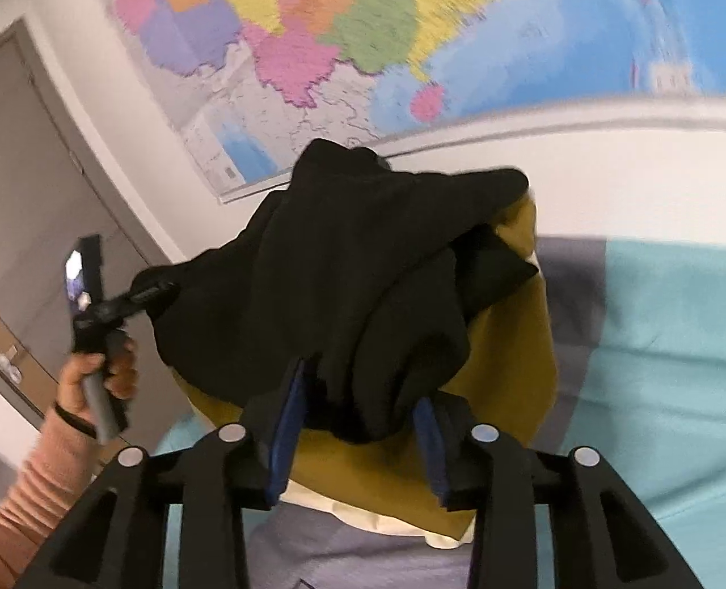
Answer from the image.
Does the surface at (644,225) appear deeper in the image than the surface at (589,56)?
yes

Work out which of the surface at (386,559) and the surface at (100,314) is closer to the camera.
the surface at (386,559)

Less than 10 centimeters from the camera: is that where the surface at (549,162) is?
no

